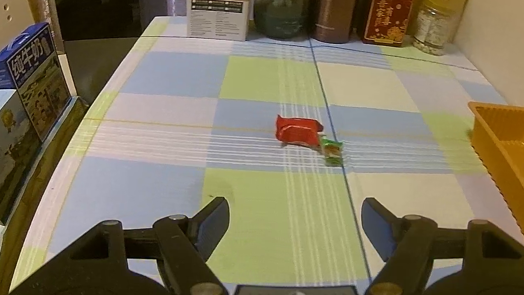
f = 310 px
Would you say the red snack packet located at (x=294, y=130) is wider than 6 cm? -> Nope
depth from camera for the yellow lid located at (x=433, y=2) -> Maybe 66.8 cm.
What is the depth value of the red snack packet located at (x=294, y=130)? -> I'd say 41.1 cm.
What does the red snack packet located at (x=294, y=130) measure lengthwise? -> My estimate is 5.5 cm.
